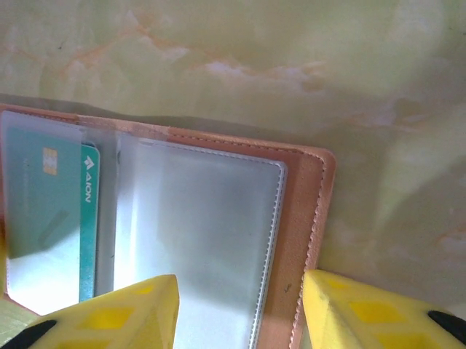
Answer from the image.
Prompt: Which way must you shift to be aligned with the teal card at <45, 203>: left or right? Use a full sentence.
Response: In this image, the teal card at <45, 203> sits on the gripper's left.

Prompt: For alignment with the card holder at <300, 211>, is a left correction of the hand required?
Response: no

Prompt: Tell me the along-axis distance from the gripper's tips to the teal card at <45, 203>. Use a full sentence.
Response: Counting only the direction the gripper points, the teal card at <45, 203> is ahead of the jaw tips by 3.8 centimetres.

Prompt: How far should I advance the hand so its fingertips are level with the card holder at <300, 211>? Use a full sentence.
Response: Along the gripper's pointing direction, the card holder at <300, 211> lies ahead of the fingertips by 1.4 centimetres.

